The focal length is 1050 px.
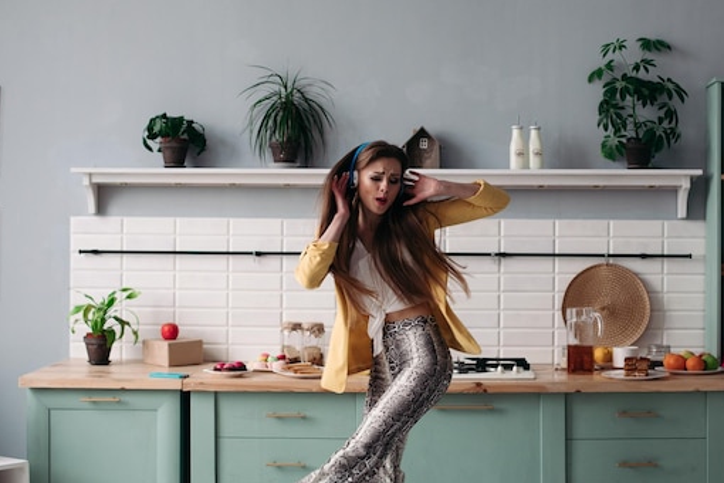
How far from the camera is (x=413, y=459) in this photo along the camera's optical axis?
4037 millimetres

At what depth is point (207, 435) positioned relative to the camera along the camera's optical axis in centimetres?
409

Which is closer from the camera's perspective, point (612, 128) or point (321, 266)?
point (321, 266)

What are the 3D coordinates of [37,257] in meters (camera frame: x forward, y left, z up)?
(4.74, 1.45, -0.07)

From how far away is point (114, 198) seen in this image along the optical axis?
4.72 meters

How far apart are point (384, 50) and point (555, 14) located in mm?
784

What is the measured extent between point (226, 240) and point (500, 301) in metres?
1.25

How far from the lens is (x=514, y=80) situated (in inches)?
183

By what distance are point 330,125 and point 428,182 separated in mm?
1275

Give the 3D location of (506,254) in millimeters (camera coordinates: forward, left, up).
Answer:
(4613, -638, -60)

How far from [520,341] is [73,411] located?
1.90 metres

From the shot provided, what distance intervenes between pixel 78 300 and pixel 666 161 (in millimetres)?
2689

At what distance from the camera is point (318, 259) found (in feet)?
10.9

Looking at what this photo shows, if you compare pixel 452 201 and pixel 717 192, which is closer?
pixel 452 201

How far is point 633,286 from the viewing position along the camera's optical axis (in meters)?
4.58

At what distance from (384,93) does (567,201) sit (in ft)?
3.11

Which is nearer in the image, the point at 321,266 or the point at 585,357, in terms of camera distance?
the point at 321,266

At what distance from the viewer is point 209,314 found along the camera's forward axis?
4.68 m

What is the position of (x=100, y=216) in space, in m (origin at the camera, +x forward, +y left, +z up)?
(4.72, 1.17, 0.11)

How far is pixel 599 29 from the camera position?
4.63 m

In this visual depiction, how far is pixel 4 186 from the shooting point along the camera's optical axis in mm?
4742
